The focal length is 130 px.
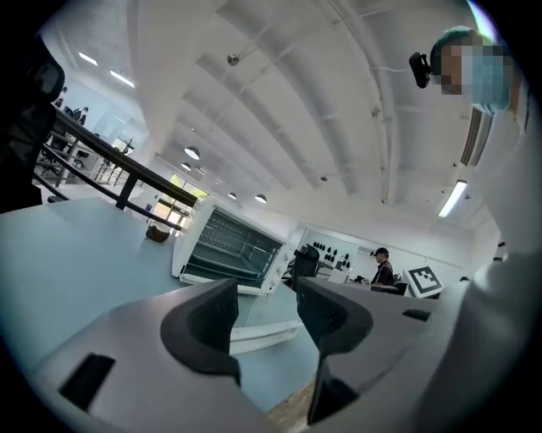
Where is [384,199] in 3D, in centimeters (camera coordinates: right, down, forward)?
(354.1, -56.5, 318.4)

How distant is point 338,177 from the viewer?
3.707 metres

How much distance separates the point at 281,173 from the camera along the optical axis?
491.4cm

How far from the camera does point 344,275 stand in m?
1.830

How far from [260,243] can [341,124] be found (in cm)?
307.0

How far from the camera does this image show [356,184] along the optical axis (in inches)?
142.94

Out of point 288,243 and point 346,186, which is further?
point 346,186

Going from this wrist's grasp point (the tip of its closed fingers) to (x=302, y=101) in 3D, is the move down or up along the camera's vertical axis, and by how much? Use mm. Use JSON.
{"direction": "up", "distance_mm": 2286}

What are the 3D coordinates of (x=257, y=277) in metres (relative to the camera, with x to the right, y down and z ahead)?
(-0.053, 0.270, 0.538)

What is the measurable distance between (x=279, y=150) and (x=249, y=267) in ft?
13.352

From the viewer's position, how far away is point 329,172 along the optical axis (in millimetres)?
3738

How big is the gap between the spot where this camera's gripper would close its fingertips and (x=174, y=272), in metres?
0.343

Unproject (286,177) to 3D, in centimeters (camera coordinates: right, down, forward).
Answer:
(68.1, -162.0, 500.0)

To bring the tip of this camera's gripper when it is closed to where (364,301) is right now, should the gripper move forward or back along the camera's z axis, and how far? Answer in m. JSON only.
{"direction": "back", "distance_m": 0.062}

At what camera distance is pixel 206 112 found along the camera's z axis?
2.944m

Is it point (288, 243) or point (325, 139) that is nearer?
point (288, 243)

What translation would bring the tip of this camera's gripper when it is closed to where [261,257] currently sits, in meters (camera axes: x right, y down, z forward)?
(-0.047, 0.135, 0.473)

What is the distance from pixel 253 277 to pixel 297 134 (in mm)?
3597

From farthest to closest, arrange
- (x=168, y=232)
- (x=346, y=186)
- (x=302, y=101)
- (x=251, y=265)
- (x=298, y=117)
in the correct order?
1. (x=346, y=186)
2. (x=298, y=117)
3. (x=302, y=101)
4. (x=251, y=265)
5. (x=168, y=232)

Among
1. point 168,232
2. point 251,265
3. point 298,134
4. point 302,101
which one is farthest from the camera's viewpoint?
point 298,134

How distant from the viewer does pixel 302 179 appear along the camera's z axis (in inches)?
191.36

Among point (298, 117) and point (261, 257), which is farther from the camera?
point (298, 117)

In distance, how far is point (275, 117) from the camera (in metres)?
2.813

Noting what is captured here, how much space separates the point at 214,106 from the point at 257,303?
4.386 meters

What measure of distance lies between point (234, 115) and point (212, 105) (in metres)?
0.679

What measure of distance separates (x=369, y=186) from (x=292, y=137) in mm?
2753

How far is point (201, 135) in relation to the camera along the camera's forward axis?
3.796 m
